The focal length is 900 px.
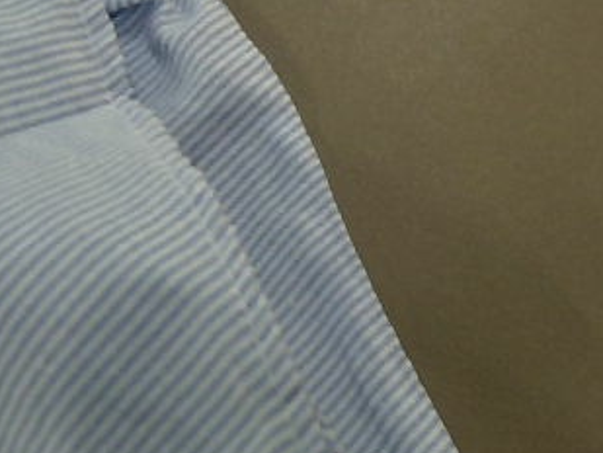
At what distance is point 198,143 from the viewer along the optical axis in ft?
0.644

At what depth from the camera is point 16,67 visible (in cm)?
18.3

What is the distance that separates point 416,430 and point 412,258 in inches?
1.40

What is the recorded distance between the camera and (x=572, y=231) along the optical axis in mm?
182

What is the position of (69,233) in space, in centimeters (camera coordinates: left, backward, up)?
(4.0, -16.0, -0.1)

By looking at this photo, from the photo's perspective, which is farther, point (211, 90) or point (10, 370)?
point (211, 90)

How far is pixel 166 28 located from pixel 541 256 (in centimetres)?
9.6

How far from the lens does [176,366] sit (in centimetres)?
15.4

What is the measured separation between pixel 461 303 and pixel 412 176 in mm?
30

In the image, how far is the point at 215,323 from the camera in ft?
0.504

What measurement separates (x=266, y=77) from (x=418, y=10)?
0.038m

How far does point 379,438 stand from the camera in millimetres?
175

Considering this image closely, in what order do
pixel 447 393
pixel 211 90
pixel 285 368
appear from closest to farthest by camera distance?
pixel 285 368 → pixel 447 393 → pixel 211 90

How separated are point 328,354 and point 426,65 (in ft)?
0.220

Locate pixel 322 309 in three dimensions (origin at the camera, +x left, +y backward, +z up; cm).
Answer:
(-0.4, -18.5, -1.7)

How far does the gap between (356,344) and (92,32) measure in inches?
3.30

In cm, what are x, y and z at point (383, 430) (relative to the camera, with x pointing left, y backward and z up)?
(-1.6, -17.5, -4.0)

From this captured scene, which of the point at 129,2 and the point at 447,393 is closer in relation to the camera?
the point at 447,393

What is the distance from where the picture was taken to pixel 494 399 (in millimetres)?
175

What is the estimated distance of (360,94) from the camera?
19.9 centimetres

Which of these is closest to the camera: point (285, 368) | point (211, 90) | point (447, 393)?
point (285, 368)

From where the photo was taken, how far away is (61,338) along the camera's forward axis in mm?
156

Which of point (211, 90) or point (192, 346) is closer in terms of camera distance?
point (192, 346)
